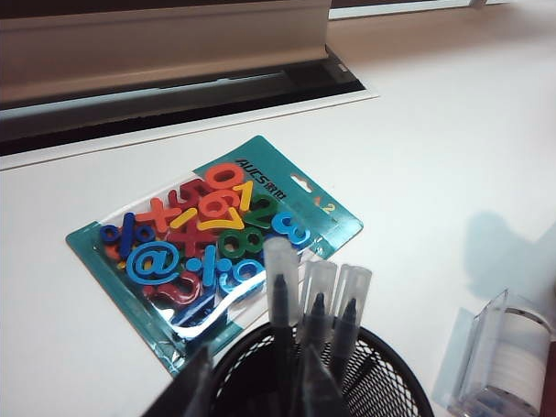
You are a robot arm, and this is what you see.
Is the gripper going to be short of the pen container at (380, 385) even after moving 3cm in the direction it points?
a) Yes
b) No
a

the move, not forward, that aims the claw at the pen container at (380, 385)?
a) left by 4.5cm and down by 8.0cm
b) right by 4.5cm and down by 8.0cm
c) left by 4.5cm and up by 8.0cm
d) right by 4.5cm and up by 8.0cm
b

